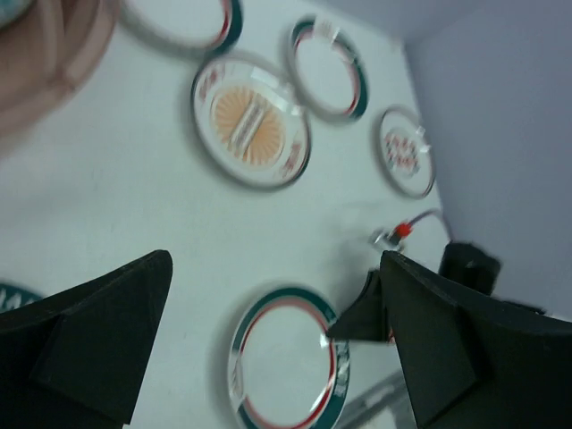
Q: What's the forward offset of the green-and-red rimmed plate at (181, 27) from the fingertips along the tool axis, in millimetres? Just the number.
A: 394
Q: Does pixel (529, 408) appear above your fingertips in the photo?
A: no
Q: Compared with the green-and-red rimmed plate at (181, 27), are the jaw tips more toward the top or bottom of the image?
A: bottom
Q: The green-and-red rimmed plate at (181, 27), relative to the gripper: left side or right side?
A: left
